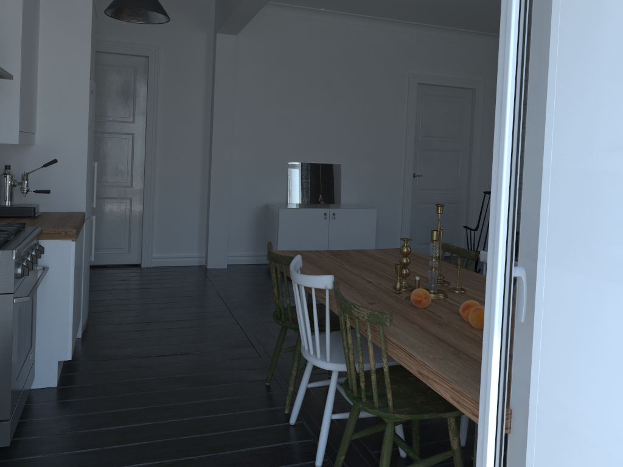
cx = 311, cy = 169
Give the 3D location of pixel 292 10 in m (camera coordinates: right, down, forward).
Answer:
(-0.23, -1.91, 6.44)

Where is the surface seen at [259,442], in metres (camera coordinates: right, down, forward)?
(-0.24, 1.27, 2.49)

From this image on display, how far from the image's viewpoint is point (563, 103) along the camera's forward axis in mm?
15076

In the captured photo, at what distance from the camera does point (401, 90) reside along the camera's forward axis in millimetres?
7016

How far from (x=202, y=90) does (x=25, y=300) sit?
4.14 meters

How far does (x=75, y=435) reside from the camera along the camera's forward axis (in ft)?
8.14

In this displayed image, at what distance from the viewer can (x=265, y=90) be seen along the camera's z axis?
6.40 m

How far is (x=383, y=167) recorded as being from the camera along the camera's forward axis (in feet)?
22.9

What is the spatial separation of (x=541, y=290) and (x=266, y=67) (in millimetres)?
11473

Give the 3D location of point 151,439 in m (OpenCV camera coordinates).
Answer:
(-0.74, 1.24, 2.47)

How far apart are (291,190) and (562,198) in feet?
36.6

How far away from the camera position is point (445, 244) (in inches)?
135

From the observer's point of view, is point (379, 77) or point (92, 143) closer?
point (92, 143)

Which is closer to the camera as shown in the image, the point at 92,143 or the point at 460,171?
the point at 92,143

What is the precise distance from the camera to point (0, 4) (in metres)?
2.91

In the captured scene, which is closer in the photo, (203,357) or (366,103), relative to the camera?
(203,357)

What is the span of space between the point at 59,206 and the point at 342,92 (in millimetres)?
3936

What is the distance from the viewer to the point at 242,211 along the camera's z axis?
6373mm

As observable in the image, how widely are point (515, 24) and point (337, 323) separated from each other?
2095 millimetres

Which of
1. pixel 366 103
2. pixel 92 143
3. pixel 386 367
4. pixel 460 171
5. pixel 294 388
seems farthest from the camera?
pixel 460 171

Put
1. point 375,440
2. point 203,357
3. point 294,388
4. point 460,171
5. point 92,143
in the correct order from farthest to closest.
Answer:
1. point 460,171
2. point 92,143
3. point 203,357
4. point 294,388
5. point 375,440

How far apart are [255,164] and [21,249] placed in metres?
4.16

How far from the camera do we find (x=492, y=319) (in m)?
1.18
